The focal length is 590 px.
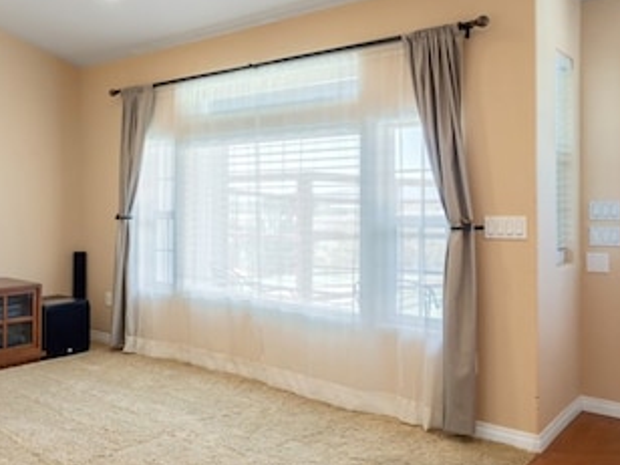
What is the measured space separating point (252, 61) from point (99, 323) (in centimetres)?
287

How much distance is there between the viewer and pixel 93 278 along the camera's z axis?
5.44m

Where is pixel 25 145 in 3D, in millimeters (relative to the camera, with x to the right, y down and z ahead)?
(-2621, -795, 5088)

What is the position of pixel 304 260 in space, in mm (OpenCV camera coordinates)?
(-52, 180, 3976)

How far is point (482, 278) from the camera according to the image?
3.42 metres

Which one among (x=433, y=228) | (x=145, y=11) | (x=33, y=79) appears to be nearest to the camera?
(x=433, y=228)

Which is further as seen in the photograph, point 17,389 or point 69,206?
point 69,206

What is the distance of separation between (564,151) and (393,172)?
1.05 metres

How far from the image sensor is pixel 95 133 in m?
5.36

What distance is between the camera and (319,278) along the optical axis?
392cm

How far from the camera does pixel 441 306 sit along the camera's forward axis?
349 cm

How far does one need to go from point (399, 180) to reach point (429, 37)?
0.84 metres

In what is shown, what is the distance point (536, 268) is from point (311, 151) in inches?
60.0

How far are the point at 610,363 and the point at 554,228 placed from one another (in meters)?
1.02

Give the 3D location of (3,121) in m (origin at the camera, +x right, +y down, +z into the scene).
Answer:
(-2.74, -0.99, 4.90)

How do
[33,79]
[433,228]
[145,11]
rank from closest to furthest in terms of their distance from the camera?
[433,228] → [145,11] → [33,79]

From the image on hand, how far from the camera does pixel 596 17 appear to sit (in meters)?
3.88

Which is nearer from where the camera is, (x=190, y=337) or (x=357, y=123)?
(x=357, y=123)

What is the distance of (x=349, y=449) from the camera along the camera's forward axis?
3.15 metres

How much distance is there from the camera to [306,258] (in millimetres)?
3966

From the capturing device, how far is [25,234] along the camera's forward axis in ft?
16.8

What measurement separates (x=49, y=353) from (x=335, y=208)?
270 centimetres

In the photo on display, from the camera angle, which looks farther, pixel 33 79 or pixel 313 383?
pixel 33 79
